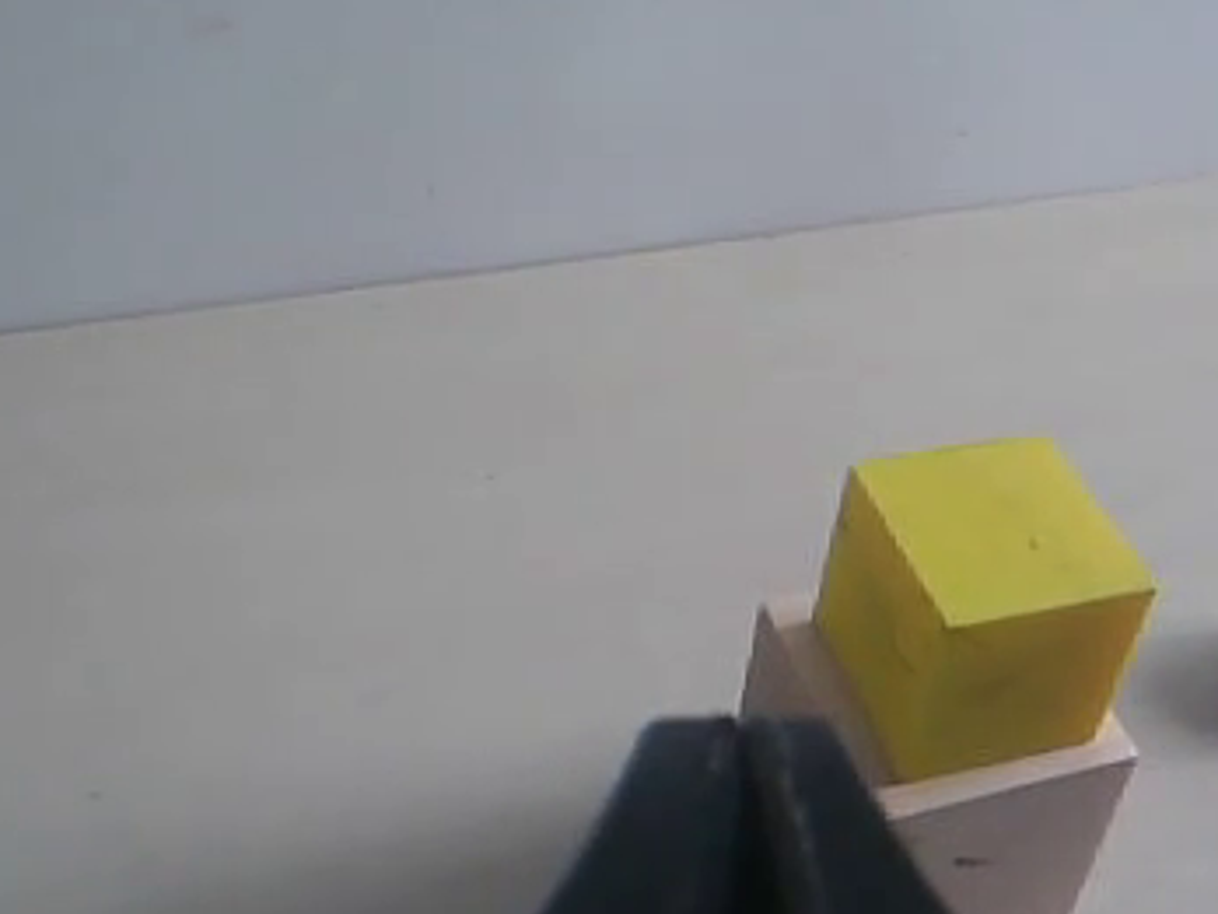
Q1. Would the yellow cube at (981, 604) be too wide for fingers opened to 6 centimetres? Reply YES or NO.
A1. YES.

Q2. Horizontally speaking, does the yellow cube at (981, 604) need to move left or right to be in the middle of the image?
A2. Left.

